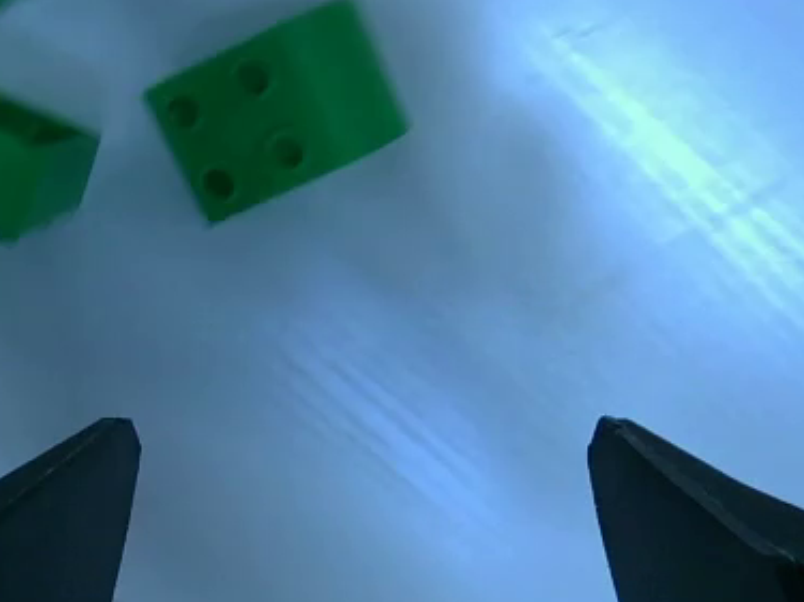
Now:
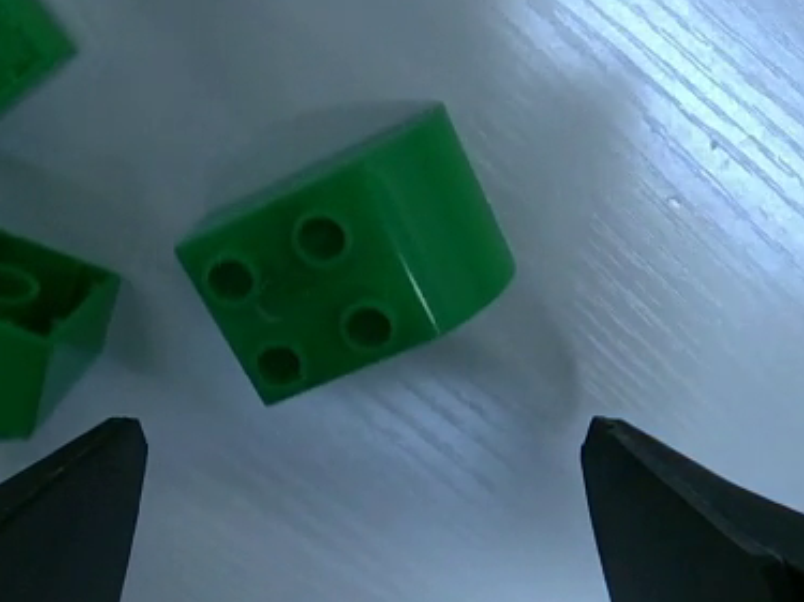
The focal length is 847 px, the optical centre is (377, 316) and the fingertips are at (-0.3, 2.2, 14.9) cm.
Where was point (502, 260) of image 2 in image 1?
[400, 116]
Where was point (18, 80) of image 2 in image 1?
out of view
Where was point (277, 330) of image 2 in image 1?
[217, 153]
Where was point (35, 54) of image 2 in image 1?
out of view
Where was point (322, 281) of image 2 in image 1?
[252, 113]
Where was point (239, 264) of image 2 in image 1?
[189, 99]
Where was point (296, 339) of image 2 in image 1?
[232, 162]
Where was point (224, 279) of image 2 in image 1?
[178, 111]
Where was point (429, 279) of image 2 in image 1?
[337, 117]
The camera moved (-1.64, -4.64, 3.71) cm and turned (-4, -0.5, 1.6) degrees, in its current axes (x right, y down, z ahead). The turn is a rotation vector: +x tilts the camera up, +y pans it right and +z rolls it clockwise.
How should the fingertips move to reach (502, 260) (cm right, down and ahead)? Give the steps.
In image 1: (400, 116)
Lens distortion: small
Without the rotation = (400, 116) rotated by (4, 0.5, -1.6) degrees = (401, 52)
Parallax in y = 52 - 260 = -208 px
Pixels from centre = 52 - 316 = -264 px
Depth = (focal length * move down - pixels from centre * move ahead) / parallax = (847 * (-4.64) - (-264) * 3.71) / (-208) = (-3930.08 - (-979.44)) / (-208) = -2950.64 / (-208) = 14.2 cm
Right of the camera = (x - centre x) * depth / focal length = (502 - 377) * 14.2 / 847 = 2.1 cm
Down from the camera = (y - centre y) * depth / focal length = (260 - 316) * 14.2 / 847 = -0.9 cm
From the fingertips = (right, down, depth) - fingertips = (2.1, -0.9, 14.2) - (-0.3, 2.2, 14.9) = (2.4, -3.1, -0.7) cm
Between the fingers? no
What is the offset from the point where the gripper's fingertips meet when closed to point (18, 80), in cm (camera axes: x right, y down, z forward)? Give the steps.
In image 1: out of view, so can't triangulate
Depth by eye ≈ 13.1 cm
Right of the camera = (x - centre x) * depth / focal length = (18 - 377) * 13.1 / 847 = -5.6 cm
Down from the camera = (y - centre y) * depth / focal length = (80 - 316) * 13.1 / 847 = -3.7 cm
From the fingertips = (right, down, depth) - fingertips = (-5.6, -3.7, 13.1) - (-0.3, 2.2, 14.9) = (-5.3, -5.9, -1.8) cm
Between the fingers? no
